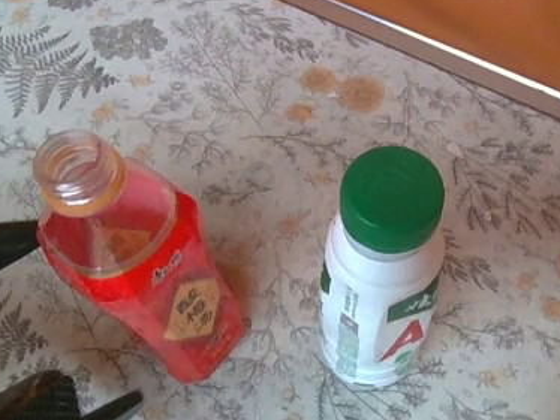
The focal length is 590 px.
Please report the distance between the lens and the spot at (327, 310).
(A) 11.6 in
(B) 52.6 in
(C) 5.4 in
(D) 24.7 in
A
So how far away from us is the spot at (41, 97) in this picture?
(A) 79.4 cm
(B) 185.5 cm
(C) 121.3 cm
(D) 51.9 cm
D
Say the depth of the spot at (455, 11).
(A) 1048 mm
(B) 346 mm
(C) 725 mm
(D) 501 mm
D
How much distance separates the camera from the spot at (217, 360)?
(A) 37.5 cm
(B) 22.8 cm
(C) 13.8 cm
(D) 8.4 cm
A
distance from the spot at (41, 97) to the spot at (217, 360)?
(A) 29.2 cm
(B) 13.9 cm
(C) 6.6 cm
A
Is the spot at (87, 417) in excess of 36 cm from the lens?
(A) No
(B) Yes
A
